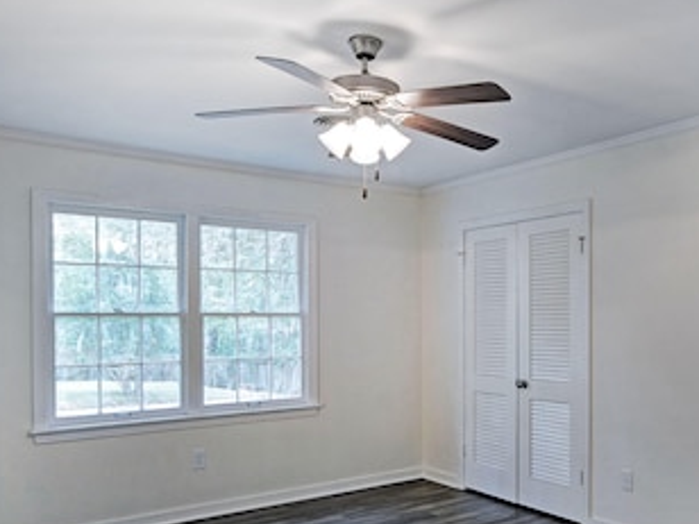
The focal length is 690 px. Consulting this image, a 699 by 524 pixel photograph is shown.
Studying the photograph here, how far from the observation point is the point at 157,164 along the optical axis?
5021 millimetres

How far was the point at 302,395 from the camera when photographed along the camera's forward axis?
214 inches

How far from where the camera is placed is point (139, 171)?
4964mm

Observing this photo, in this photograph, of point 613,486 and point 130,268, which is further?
point 130,268

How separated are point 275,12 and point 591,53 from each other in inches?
50.9

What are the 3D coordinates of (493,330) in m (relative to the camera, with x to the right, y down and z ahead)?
(1.11, 0.52, 5.13)

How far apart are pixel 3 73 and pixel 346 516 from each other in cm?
327

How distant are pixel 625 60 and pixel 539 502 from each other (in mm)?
3130

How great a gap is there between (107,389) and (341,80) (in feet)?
9.94

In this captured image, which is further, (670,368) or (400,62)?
(670,368)

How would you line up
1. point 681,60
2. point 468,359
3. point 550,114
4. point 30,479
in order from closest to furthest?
point 681,60, point 550,114, point 30,479, point 468,359

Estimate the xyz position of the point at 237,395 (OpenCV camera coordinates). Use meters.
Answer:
(-0.79, 0.99, 5.23)

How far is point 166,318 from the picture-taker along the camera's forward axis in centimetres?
499

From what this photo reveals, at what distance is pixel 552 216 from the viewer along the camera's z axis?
15.2ft

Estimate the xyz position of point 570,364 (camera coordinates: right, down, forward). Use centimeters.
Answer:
(149, 69, 443)

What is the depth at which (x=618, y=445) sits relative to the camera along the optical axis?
4.06 m

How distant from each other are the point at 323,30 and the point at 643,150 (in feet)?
7.34

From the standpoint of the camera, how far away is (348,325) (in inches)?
221

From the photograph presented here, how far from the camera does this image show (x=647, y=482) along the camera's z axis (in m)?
3.85

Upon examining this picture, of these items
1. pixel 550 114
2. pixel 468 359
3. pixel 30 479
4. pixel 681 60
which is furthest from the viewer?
pixel 468 359

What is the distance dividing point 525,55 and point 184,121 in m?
2.10

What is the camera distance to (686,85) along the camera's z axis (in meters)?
3.16

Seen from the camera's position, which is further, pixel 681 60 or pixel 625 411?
pixel 625 411
